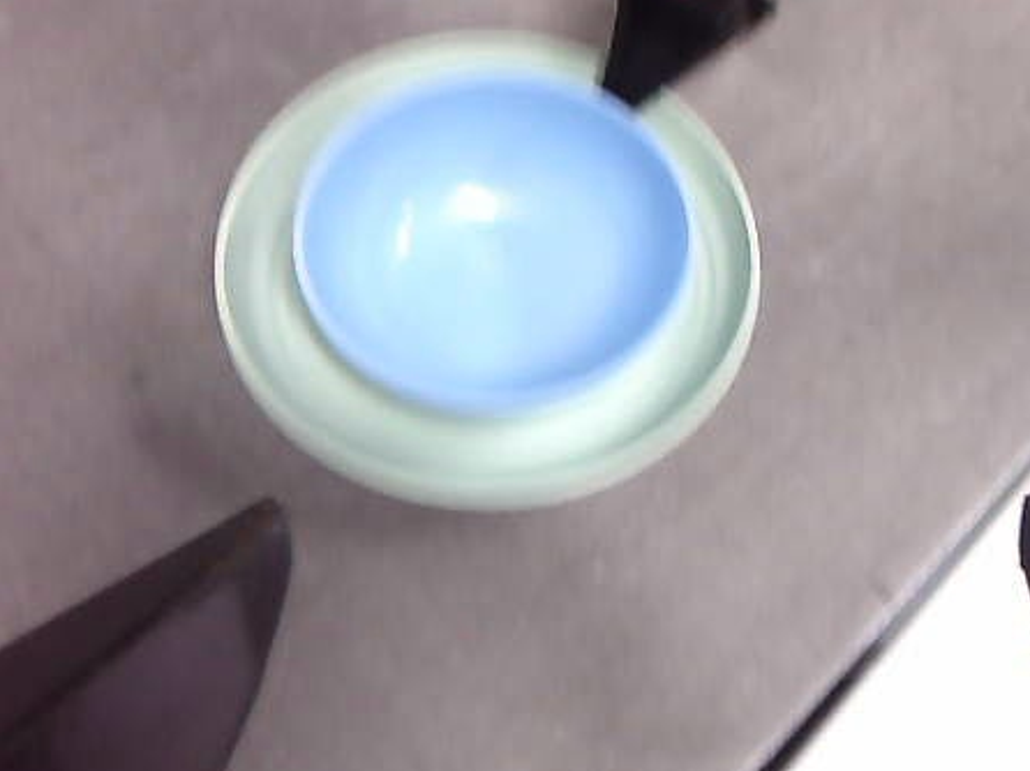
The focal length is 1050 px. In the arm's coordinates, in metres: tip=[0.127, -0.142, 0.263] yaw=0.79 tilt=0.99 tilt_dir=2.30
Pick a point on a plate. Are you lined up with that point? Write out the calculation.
Plate: at (322, 412)
Going straight down, the gripper lands: below the image
Offset right in the image ≈ -0.101 m
Offset up in the image ≈ 0.131 m
Image right, in the arm's axes = (cos(yaw), sin(yaw)) = (cos(0.79), sin(0.79)) = (0.704, 0.710)
Image up, in the arm's axes = (-sin(yaw), cos(yaw)) = (-0.710, 0.704)
Move = offset right × image right + offset up × image up = -0.101 × (0.704, 0.710) + 0.131 × (-0.710, 0.704) = (-0.164, 0.021) m
New position = tip + move = (0.127, -0.142) + (-0.164, 0.021) = (-0.037, -0.121) m
Distance to move = √((-0.164)² + 0.021²) = 0.165 m
Lined up (within 0.02 m)? 0.165 ≥ 0.02, so no
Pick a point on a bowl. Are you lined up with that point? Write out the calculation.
Bowl: at (493, 236)
Going straight down, the gripper lands: below the image
Offset right in the image ≈ -0.049 m
Offset up in the image ≈ 0.214 m
Image right, in the arm's axes = (cos(yaw), sin(yaw)) = (cos(0.79), sin(0.79)) = (0.704, 0.710)
Image up, in the arm's axes = (-sin(yaw), cos(yaw)) = (-0.710, 0.704)
Move = offset right × image right + offset up × image up = -0.049 × (0.704, 0.710) + 0.214 × (-0.710, 0.704) = (-0.186, 0.116) m
New position = tip + move = (0.127, -0.142) + (-0.186, 0.116) = (-0.059, -0.026) m
Distance to move = √((-0.186)² + 0.116²) = 0.219 m
Lined up (within 0.02 m)? 0.219 ≥ 0.02, so no
